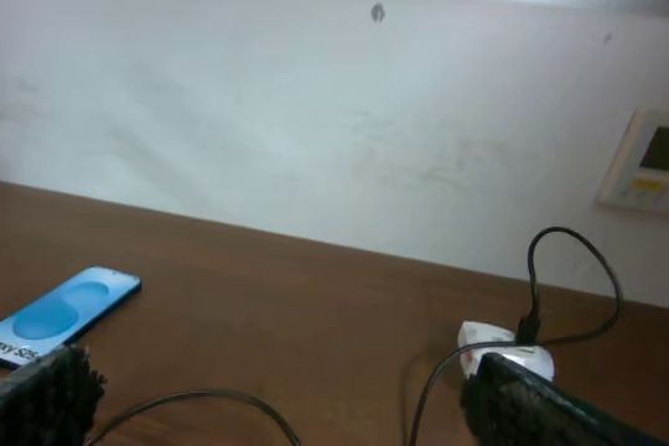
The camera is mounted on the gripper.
what sideways move puts the gripper in line with the phone @ [53, 321]? Answer in m. Answer in a sentence. The lateral move that lines the hand up with the phone @ [53, 321] is 0.225 m left.
How far in front of the tool tip does the phone @ [53, 321] sit along the gripper's axis, ignoring sideways offset? Answer in m. Answer in a sentence. The remaining forward travel before the fingers are even with the phone @ [53, 321] is 0.237 m.
